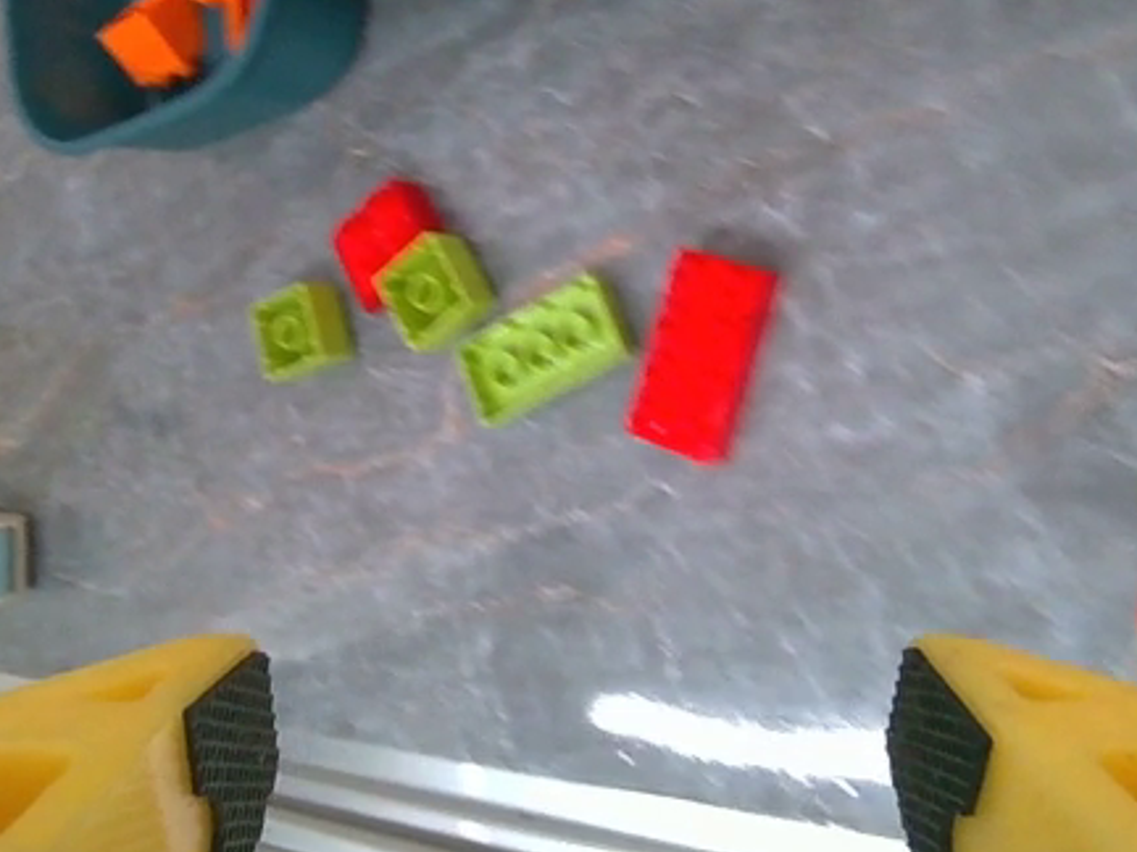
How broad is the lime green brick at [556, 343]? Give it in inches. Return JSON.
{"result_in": 1.4}
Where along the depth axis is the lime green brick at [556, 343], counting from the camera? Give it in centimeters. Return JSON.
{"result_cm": 36.3}
